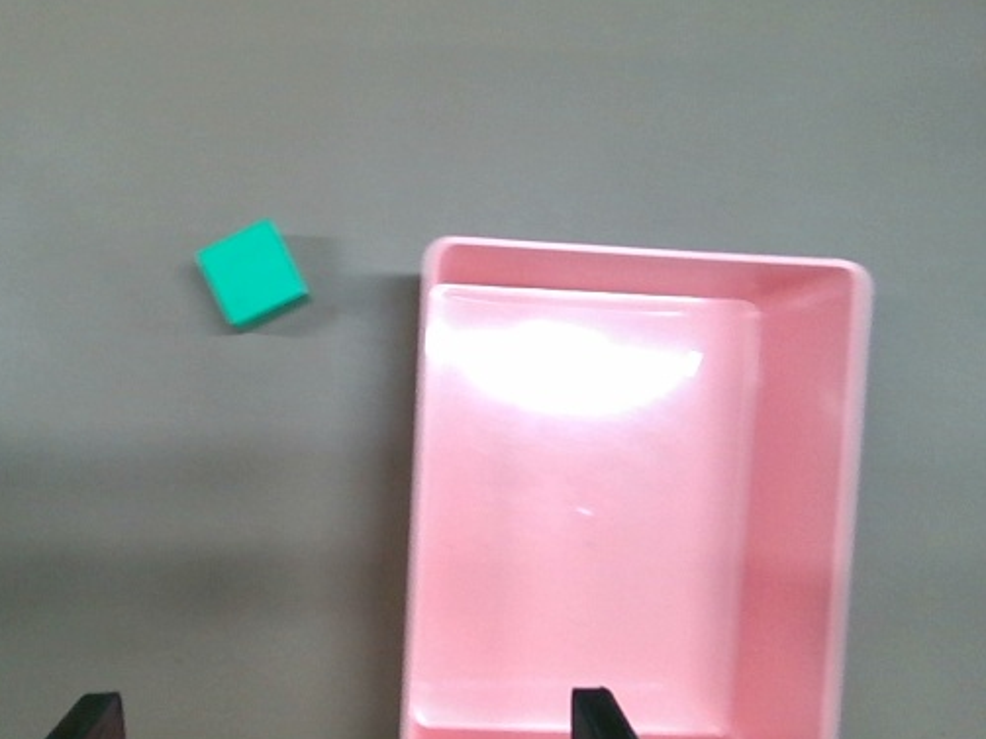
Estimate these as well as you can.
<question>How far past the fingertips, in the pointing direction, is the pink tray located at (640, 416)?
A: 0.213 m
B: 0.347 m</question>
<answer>B</answer>
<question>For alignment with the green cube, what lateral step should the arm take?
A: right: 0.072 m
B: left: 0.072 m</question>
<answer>B</answer>
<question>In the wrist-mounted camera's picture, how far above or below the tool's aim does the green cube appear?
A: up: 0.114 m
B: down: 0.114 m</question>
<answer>A</answer>
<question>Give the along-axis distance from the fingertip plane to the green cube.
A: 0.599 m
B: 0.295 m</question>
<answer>B</answer>
